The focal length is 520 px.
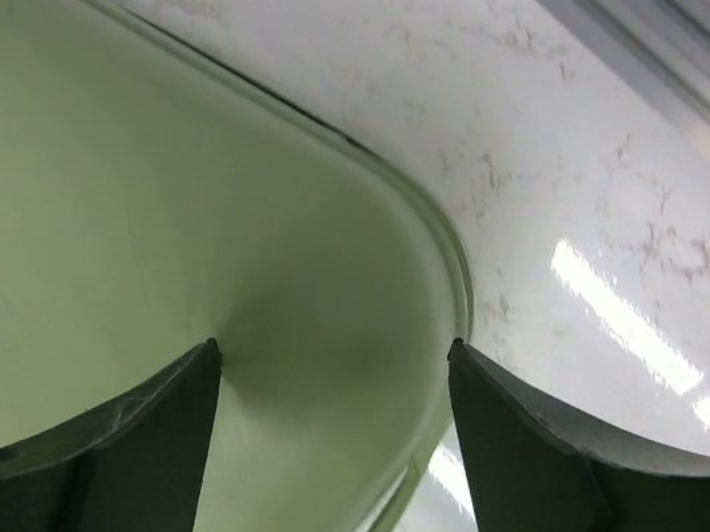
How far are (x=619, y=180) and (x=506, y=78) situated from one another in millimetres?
97

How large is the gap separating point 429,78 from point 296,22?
109 mm

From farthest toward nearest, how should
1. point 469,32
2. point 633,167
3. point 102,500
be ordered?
point 469,32 → point 633,167 → point 102,500

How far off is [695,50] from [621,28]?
44 millimetres

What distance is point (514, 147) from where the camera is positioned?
345 millimetres

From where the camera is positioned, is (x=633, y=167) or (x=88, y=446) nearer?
(x=88, y=446)

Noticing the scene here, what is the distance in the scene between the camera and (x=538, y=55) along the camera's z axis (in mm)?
336

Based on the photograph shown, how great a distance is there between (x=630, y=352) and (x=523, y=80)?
18.7cm

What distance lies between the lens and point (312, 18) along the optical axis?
0.38m

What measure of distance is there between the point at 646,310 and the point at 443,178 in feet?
0.50

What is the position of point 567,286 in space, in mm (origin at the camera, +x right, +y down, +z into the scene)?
(138, 13, 342)

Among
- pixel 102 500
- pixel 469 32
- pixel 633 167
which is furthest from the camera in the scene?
pixel 469 32

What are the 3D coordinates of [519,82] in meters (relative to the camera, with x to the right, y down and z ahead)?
(0.106, -0.118, 0.341)

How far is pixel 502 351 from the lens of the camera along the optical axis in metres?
0.36

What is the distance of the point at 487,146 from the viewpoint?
0.35 meters

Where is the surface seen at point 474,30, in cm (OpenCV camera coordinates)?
(7.8, -15.4, 34.7)

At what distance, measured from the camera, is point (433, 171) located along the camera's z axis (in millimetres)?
362

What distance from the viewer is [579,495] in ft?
0.22

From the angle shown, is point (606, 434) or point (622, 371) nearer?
point (606, 434)

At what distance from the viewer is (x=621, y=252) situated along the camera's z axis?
1.085ft

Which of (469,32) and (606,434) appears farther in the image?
(469,32)

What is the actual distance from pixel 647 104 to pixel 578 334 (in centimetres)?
14.7

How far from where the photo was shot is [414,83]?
14.22 inches
